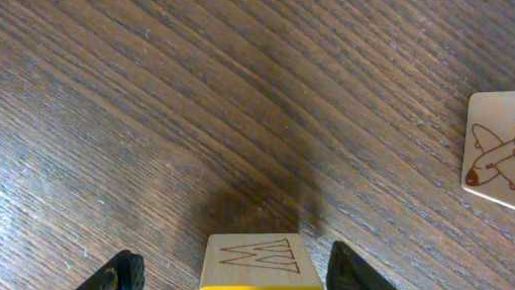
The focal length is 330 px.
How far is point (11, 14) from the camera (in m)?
0.104
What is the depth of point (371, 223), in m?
0.109
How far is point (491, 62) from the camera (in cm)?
10.0
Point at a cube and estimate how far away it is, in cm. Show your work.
Position in the image: (262, 287)
Endpoints: (201, 282), (321, 282)
Size in pixels = 321 − 201 = 120 px
Physical size ≈ 2.9 cm
Depth = focal length × physical size / size in pixels = 330 × 2.9 / 120 = 8.0 cm
